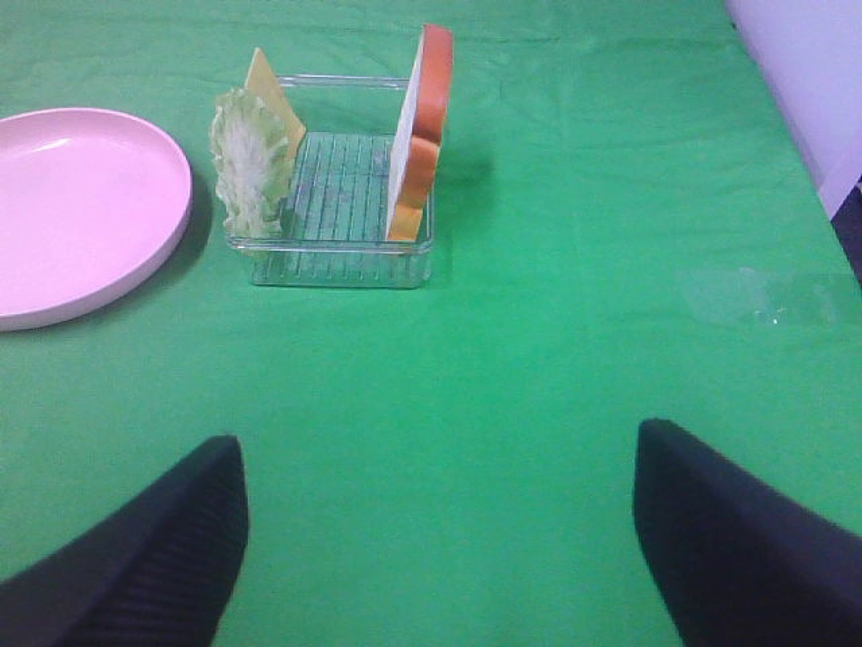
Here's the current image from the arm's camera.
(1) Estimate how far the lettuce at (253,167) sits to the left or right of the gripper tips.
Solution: left 11.3 cm
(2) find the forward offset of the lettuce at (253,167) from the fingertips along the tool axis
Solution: 35.9 cm
